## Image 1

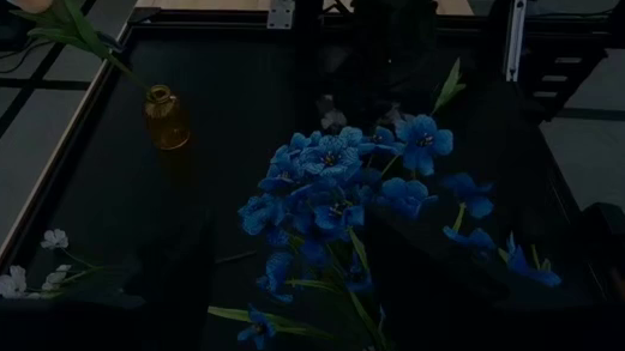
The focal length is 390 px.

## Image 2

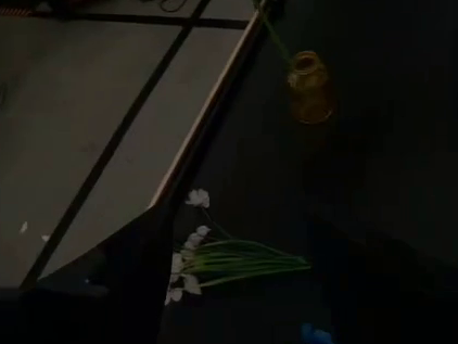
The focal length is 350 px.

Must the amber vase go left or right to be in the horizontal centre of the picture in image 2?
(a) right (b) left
b
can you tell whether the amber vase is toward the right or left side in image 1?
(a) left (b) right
a
